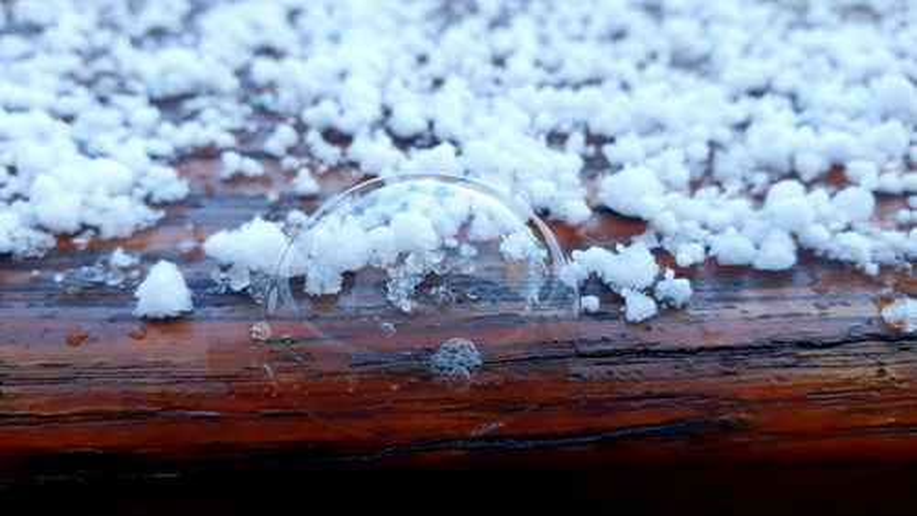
**How long do you think the transparent ice dome at (420, 289) is, in cm?**
3.2 cm

**Camera distance of the transparent ice dome at (420, 289), in cm?**
14.0 cm

